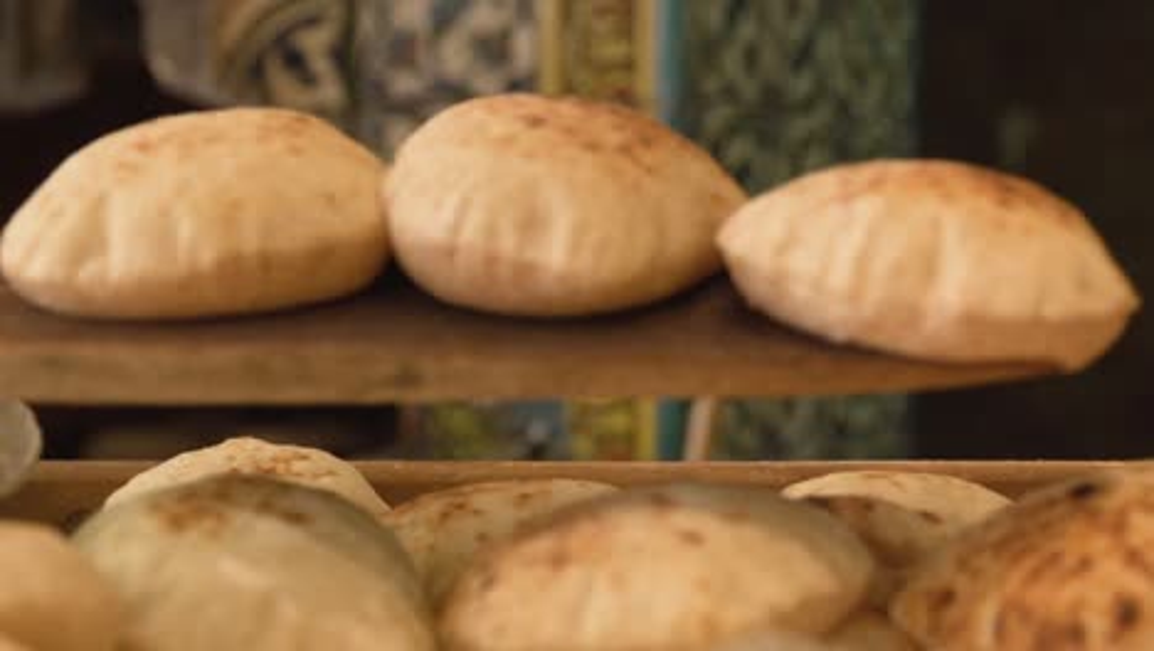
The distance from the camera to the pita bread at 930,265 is 93.8 cm.
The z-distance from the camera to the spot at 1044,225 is 96.0 cm.
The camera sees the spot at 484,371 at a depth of 91.7 cm.
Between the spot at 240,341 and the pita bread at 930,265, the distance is 25.4 cm.
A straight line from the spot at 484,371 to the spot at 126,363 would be 12.8 cm long.
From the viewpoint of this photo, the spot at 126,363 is 91.8 cm away.
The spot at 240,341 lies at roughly 93.6 cm from the camera.
